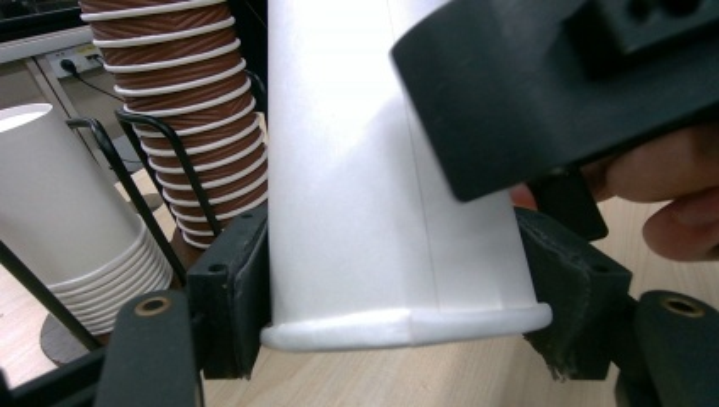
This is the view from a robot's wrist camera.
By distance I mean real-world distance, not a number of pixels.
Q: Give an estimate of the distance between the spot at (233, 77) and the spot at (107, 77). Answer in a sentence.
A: Measured in 3D, the distance from the spot at (233, 77) to the spot at (107, 77) is 1461 mm.
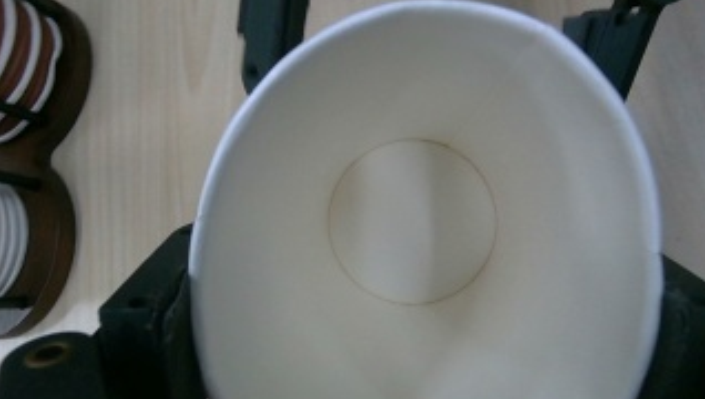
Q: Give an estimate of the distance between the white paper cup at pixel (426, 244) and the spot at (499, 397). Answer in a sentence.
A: Measured in 3D, the distance from the white paper cup at pixel (426, 244) to the spot at (499, 397) is 55 mm.
